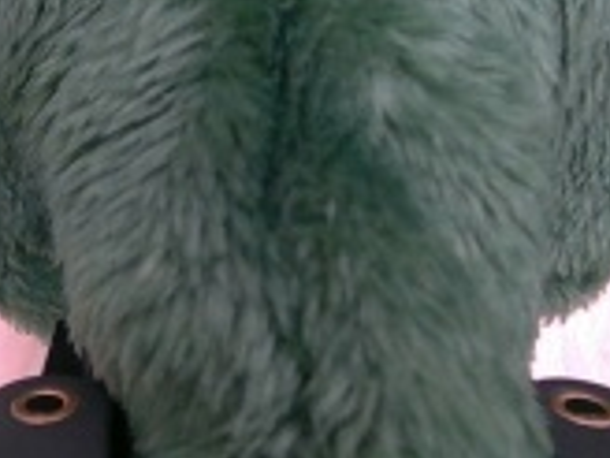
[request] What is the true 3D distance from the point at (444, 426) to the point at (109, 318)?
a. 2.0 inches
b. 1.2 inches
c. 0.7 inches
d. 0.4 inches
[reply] b
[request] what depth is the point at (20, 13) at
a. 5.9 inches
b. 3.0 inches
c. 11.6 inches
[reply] b
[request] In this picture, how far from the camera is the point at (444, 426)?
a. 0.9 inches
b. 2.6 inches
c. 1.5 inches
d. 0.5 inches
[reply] b
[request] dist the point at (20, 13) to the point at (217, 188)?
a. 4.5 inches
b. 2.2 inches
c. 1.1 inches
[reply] c
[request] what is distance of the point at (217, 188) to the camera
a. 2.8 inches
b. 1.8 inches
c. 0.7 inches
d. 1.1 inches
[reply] a
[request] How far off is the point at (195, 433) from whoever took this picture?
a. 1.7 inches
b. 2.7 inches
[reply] b
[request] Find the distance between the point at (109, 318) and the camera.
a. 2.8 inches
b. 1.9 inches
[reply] a
